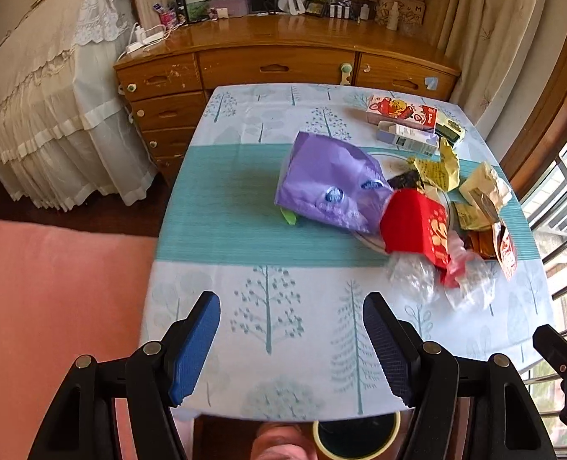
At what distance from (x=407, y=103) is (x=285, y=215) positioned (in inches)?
12.98

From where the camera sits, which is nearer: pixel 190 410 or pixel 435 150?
pixel 190 410

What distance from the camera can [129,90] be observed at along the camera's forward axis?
29.29 inches

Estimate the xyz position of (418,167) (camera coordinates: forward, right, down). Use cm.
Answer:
(37.0, 21.9, -10.2)

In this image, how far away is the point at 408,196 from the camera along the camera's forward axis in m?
0.28

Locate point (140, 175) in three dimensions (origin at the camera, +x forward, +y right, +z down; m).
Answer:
(1.121, -0.718, -0.276)

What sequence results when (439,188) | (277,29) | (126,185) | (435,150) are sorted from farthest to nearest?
(126,185) → (277,29) → (435,150) → (439,188)

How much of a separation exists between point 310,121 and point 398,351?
1.524 feet

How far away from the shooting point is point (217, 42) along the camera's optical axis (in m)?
0.62

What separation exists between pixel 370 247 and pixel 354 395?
184 millimetres

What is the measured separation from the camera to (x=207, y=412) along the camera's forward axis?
21.7 centimetres

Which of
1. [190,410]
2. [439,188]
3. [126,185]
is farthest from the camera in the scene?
[126,185]

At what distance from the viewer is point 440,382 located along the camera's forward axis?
0.181ft

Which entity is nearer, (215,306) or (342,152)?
(215,306)

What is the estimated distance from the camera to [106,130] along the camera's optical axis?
846mm

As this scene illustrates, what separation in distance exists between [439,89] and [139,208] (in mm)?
1408

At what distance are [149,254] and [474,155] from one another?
706 mm

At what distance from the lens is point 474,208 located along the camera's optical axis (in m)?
0.30

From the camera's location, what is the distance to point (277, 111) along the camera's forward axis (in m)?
0.49

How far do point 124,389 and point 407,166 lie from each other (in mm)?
456

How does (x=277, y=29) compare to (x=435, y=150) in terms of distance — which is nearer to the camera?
(x=435, y=150)

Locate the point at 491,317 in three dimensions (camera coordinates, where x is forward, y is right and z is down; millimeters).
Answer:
(249, 283, 119)

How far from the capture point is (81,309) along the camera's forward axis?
391 millimetres
